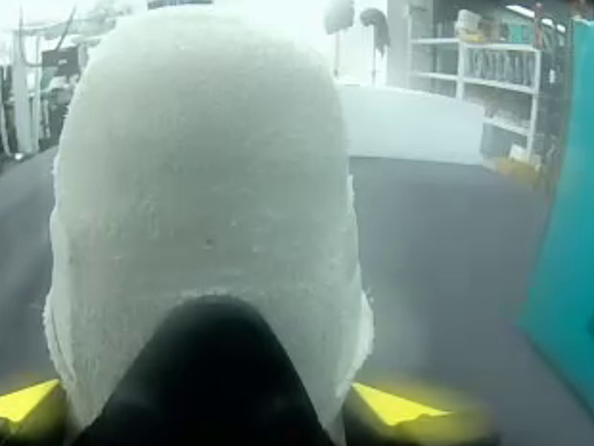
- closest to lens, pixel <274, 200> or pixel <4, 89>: pixel <274, 200>
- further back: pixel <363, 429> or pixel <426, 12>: pixel <426, 12>
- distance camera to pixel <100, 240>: 2.7 in
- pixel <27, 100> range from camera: 70.8 in
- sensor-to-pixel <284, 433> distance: 2.8 in
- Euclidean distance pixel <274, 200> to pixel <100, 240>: 1.3 in
